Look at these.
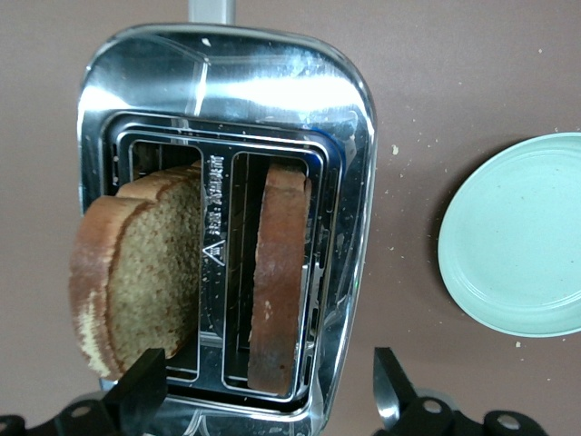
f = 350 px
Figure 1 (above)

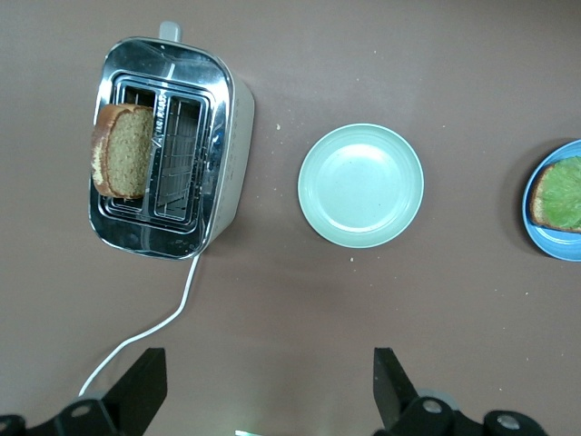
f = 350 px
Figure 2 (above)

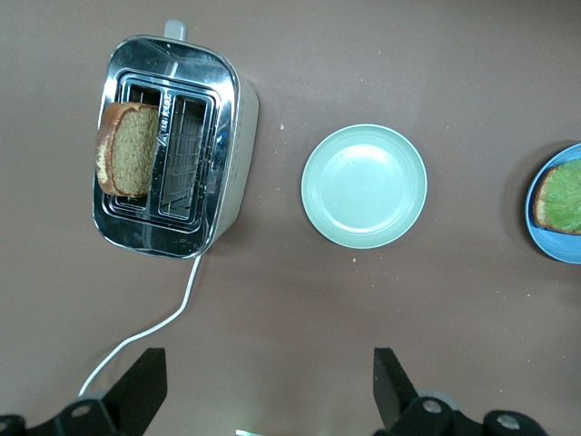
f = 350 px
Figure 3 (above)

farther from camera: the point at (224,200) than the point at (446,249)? No.
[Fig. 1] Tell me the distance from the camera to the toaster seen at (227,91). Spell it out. Sixteen centimetres.
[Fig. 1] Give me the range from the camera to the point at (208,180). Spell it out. Seventeen centimetres.
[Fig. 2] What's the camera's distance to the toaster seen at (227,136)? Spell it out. Forty centimetres.
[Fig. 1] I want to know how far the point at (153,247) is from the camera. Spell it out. Seventeen centimetres.
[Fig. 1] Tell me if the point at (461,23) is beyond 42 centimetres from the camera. No.
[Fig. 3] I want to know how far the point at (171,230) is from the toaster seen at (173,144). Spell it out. Ten centimetres.
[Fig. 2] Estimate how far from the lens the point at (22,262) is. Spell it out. Sixty-three centimetres.
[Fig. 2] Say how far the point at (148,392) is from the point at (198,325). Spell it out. Fifty-four centimetres.
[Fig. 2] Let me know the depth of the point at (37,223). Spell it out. Sixty-one centimetres.
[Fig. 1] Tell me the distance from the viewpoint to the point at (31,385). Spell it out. Forty-six centimetres.
